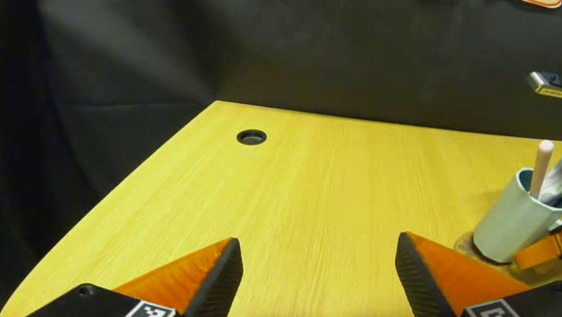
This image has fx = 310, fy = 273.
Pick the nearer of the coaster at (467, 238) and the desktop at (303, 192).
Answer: The coaster
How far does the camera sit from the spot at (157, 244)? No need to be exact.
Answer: 31 cm
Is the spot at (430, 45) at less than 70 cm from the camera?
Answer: Yes
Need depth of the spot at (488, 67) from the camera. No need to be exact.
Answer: 45 cm
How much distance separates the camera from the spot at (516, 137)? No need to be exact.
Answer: 53 cm
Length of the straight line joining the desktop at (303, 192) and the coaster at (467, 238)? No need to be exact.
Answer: 22 cm
